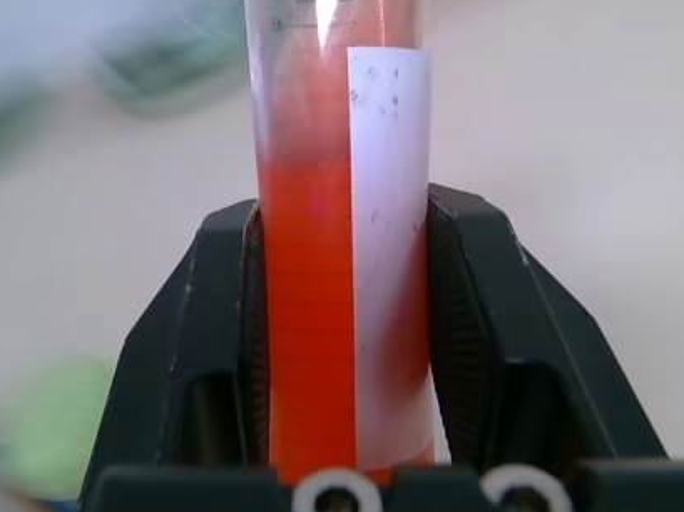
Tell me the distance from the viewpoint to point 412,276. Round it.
Roughly 0.09m
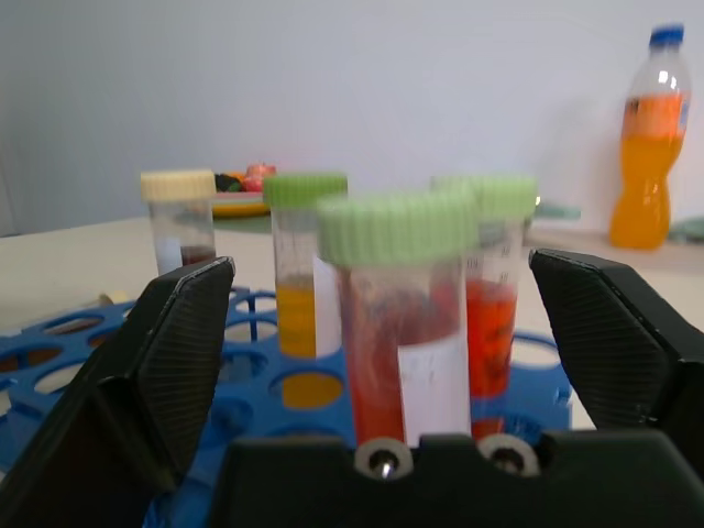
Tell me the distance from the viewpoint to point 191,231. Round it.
Roughly 0.20m
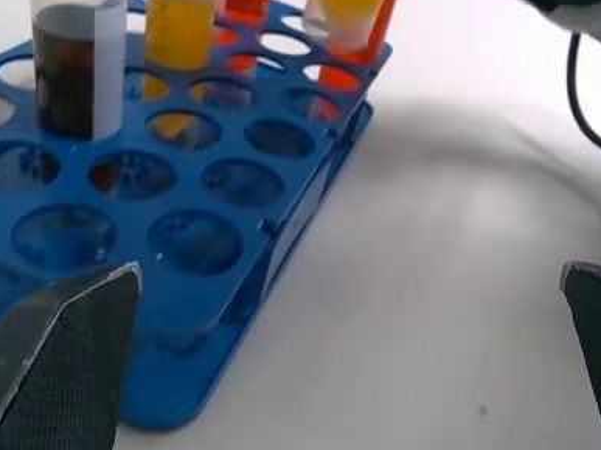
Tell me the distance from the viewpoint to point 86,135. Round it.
Roughly 0.20m
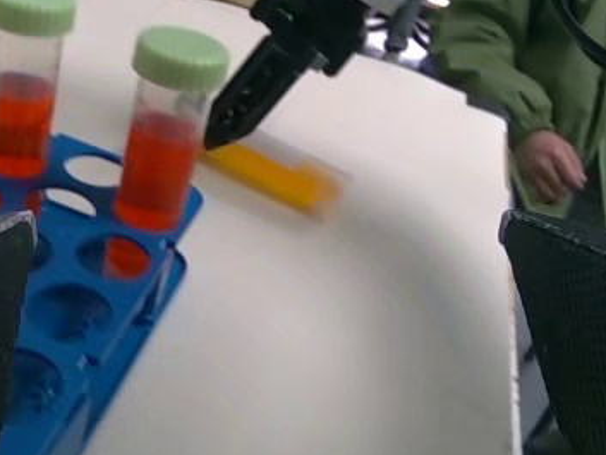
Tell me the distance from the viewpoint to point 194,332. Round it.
Roughly 0.29m
